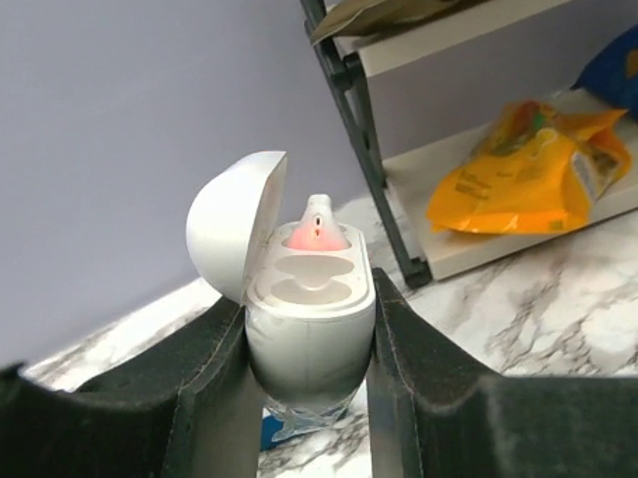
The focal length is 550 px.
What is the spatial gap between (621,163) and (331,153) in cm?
33.6

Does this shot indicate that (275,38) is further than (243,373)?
Yes

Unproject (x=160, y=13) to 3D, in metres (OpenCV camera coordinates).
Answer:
(-0.166, -0.237, 0.569)

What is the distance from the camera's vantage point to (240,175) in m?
0.116

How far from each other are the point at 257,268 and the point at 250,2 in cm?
55.5

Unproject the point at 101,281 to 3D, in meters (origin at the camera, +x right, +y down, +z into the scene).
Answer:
(-0.260, 0.050, 0.671)

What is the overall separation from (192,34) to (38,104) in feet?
0.574

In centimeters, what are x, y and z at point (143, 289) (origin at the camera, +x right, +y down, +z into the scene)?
(-21.6, 6.2, 69.1)

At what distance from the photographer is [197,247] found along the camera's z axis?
103 millimetres

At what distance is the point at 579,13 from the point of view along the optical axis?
703mm

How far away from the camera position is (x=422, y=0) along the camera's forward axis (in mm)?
360

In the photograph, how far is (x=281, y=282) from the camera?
103 millimetres

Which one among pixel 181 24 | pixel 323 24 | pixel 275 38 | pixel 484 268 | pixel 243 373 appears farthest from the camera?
pixel 275 38

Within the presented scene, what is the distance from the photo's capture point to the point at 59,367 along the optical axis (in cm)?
64.5

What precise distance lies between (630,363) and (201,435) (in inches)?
15.36

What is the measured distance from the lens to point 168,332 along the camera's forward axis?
2.044 feet

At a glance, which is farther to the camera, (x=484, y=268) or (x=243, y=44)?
(x=243, y=44)

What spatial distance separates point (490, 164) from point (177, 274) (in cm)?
40.7

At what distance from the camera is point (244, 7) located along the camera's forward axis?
0.593 m

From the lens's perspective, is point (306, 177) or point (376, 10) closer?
point (376, 10)

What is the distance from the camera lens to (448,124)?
2.408ft

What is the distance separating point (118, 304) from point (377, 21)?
47.9 cm

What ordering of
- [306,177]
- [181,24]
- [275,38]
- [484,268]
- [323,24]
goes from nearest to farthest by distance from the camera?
[323,24] < [484,268] < [181,24] < [275,38] < [306,177]
